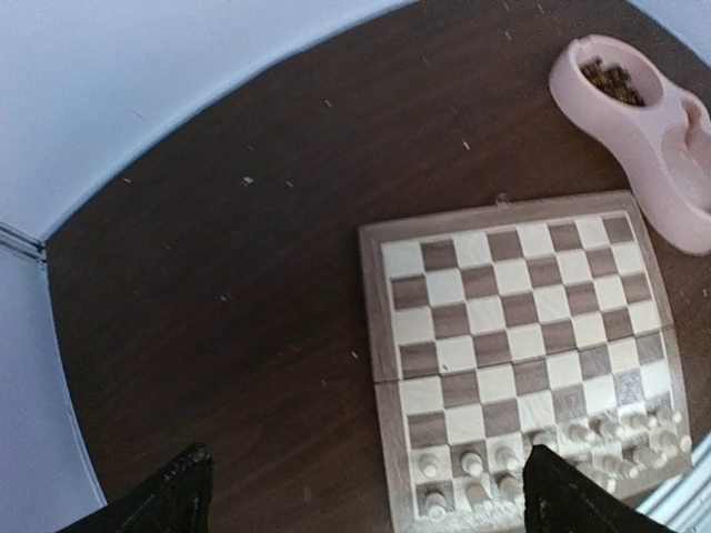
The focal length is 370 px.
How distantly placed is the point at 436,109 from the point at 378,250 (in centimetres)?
19.9

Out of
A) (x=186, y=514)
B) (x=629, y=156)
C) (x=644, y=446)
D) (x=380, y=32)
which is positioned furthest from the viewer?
(x=380, y=32)

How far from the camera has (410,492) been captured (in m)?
0.269

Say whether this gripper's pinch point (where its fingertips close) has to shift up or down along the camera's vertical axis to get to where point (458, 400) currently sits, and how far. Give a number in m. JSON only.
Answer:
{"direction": "down", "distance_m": 0.046}

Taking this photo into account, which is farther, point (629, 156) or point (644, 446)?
point (629, 156)

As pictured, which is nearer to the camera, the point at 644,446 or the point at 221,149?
the point at 644,446

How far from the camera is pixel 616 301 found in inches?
11.26

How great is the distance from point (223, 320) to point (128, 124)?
0.347m

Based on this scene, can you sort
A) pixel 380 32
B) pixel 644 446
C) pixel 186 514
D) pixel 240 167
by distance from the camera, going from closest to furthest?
pixel 186 514
pixel 644 446
pixel 240 167
pixel 380 32

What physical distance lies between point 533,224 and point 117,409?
1.618 feet

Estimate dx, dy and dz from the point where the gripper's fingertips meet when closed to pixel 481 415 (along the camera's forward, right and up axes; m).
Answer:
(0.186, 0.094, -0.059)

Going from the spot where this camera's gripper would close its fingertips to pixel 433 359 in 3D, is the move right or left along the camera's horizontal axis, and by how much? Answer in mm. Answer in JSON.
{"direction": "right", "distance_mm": 56}

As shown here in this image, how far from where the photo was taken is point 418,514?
262mm

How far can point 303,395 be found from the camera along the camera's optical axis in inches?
13.03

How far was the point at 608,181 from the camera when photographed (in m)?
0.345

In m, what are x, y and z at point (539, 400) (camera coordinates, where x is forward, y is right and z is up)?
(0.274, 0.144, -0.101)

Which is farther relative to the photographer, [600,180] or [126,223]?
[126,223]

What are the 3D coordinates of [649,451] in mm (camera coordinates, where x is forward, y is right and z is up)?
(241, 253, -154)

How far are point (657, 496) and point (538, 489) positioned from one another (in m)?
0.326

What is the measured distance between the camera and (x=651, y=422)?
0.815 ft

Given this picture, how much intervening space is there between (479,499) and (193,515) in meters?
0.254

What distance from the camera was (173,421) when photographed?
0.342 m

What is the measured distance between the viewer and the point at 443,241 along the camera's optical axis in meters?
0.329

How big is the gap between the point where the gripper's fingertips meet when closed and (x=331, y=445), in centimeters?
24.3

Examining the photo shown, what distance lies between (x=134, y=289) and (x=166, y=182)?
14.7 centimetres

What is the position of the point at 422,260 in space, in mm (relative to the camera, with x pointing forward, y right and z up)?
(327, 51, 16)

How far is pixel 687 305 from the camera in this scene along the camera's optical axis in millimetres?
292
